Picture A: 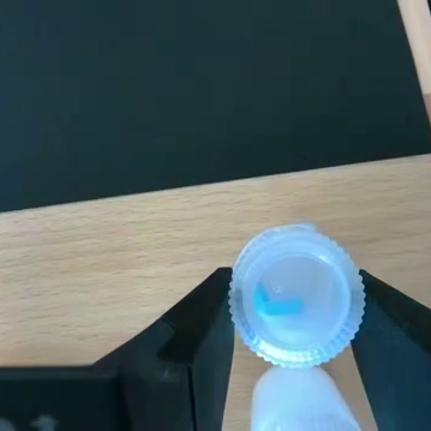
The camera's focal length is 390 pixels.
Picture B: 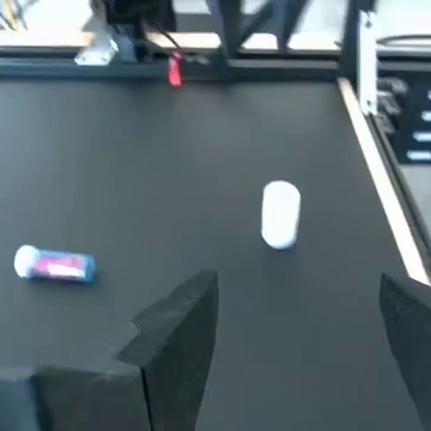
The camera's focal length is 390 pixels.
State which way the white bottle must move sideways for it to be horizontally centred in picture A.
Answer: left
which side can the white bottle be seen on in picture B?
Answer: right
